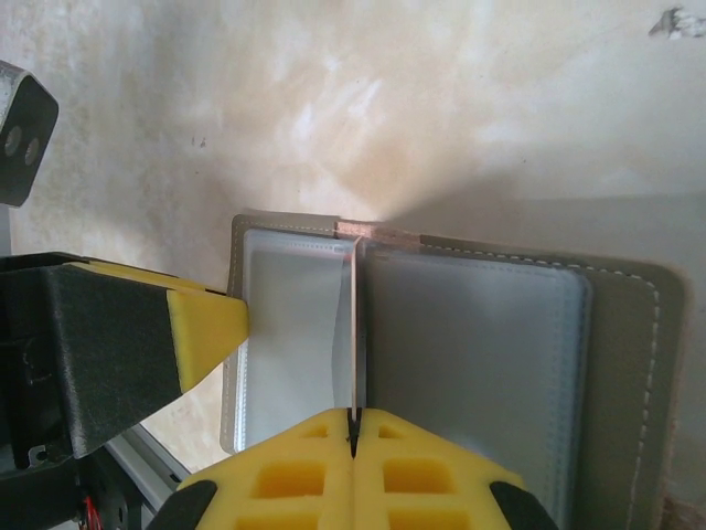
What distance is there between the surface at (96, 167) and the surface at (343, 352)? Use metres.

around 0.254 m

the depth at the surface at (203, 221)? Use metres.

around 0.207 m

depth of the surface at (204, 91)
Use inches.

around 7.8 in

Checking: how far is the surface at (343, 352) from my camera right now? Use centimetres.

around 14.2 cm

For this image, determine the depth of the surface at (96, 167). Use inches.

around 11.7 in

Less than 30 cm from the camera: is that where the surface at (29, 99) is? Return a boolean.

true

